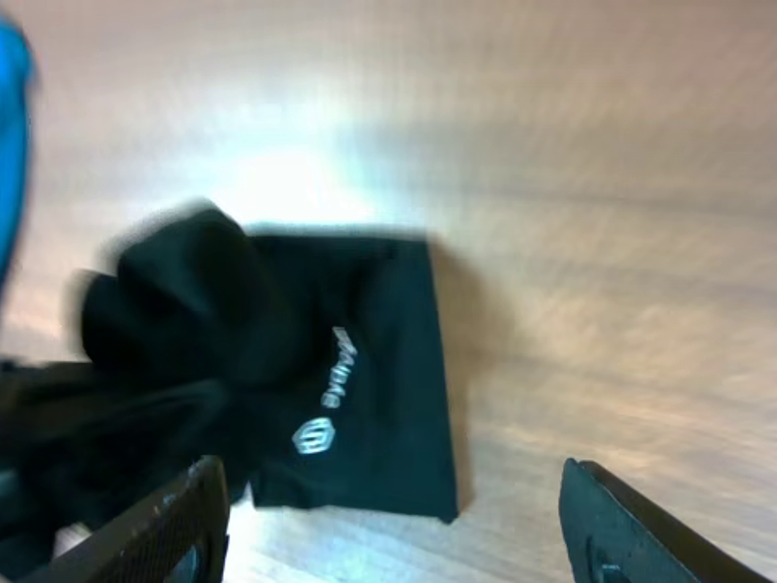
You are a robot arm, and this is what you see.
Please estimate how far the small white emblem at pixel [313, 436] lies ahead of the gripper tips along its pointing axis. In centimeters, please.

20.0 centimeters

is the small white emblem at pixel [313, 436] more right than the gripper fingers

nope

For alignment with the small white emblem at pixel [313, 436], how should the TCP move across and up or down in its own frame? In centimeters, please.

left by 6.2 centimeters, then down by 15.8 centimeters

